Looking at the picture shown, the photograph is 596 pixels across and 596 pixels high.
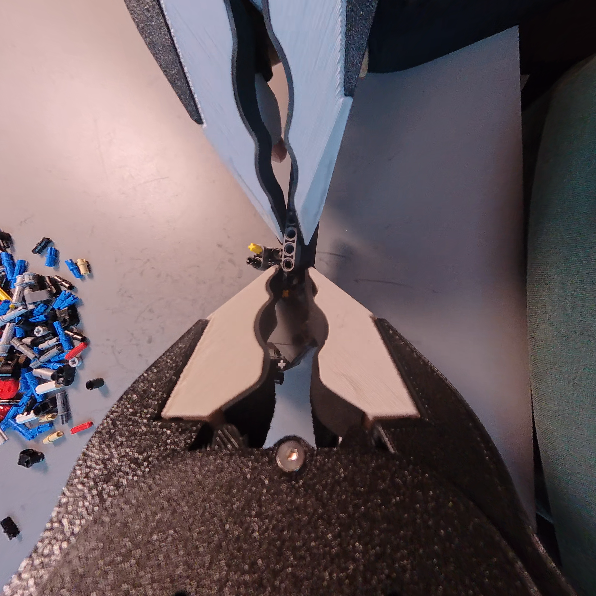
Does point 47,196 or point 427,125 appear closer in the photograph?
point 427,125

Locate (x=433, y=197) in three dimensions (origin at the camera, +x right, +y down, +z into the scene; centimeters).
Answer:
(9.2, -6.8, 16.9)

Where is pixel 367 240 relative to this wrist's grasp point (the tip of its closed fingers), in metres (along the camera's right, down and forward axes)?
(0.048, -0.026, 0.021)

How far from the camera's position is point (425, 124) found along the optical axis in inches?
6.81

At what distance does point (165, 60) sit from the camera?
0.096 metres

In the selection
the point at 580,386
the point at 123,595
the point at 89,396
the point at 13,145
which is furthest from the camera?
the point at 13,145

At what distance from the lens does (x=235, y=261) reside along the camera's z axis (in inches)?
7.26

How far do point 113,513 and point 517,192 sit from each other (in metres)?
0.237

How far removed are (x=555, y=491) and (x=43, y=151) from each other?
0.425 m

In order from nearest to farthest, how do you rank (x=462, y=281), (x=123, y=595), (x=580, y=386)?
(x=123, y=595), (x=580, y=386), (x=462, y=281)

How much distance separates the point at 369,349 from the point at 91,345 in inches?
8.49

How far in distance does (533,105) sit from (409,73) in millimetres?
87

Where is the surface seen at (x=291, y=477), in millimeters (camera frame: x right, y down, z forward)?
(-1, 35, 49)

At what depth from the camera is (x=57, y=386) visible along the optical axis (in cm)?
18.9

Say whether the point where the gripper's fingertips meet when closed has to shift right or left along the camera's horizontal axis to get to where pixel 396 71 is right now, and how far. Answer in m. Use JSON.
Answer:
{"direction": "right", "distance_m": 0.070}

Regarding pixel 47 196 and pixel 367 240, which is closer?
pixel 367 240

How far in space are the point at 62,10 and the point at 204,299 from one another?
0.285 meters

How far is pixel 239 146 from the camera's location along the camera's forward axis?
0.108 meters

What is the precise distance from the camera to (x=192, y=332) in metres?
0.091

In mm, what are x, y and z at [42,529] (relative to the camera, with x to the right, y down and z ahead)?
(-192, 174, 188)

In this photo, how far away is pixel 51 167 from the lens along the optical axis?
0.684 feet

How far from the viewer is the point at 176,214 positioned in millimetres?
192

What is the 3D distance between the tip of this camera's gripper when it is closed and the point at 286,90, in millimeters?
147

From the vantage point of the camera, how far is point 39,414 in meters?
0.187

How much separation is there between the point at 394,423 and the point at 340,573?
0.105 feet

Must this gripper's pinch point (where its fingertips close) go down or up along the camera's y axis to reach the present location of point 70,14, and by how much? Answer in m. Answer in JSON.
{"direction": "up", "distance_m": 0.229}

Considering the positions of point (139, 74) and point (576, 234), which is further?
point (139, 74)
